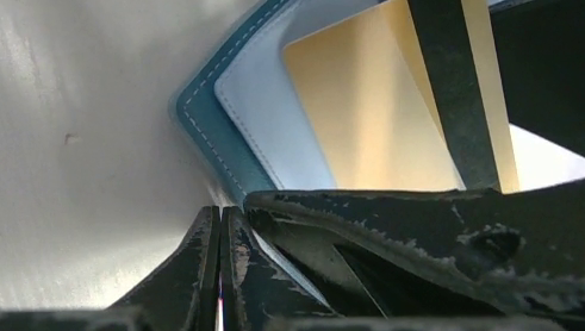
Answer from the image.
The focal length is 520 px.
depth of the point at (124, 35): 11.6 cm
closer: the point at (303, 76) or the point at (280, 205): The point at (280, 205)
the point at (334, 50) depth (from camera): 14.3 cm
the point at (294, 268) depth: 12.4 cm
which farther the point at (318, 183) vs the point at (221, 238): The point at (318, 183)
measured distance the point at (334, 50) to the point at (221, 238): 6.3 cm
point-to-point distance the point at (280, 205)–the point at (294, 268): 1.8 cm
